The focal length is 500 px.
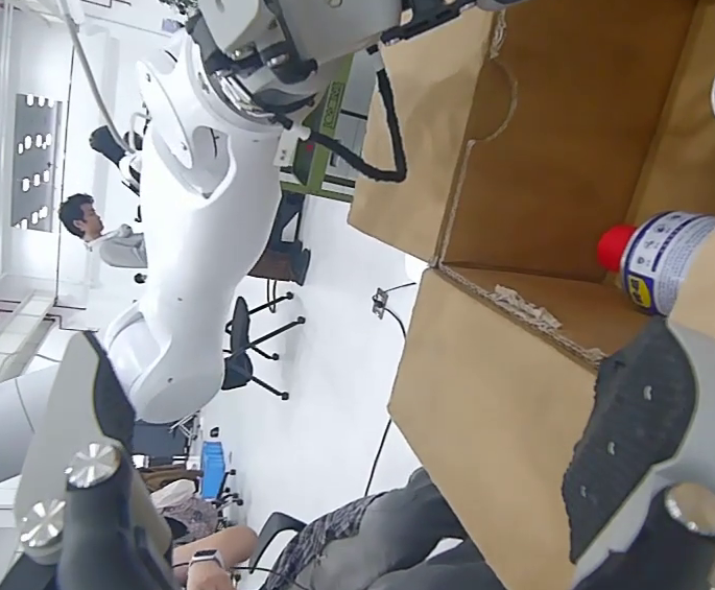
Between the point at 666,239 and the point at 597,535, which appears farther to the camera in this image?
the point at 666,239

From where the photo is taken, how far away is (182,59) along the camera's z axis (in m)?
0.285

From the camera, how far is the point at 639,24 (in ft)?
1.109

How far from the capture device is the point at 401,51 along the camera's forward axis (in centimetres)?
39.0

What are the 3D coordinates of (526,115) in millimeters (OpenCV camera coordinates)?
(111, -120, 335)

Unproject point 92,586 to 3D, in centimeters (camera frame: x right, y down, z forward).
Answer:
(-3.6, 4.0, 6.5)

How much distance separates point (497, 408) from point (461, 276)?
0.095 metres

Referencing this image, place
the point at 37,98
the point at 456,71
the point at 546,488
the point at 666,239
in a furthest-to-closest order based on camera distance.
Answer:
the point at 37,98 → the point at 456,71 → the point at 666,239 → the point at 546,488

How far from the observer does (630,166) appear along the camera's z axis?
37.8 cm

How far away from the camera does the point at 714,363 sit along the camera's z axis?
75 mm

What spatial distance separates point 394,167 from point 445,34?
3.94 inches

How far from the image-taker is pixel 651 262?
11.20 inches

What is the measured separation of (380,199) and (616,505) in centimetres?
35.6

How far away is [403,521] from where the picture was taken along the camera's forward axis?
0.918 meters

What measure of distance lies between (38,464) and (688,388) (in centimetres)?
10.8

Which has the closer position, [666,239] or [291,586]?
[666,239]

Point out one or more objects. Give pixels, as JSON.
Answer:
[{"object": "office chair", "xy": [249, 348]}]

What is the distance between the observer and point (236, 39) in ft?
0.650
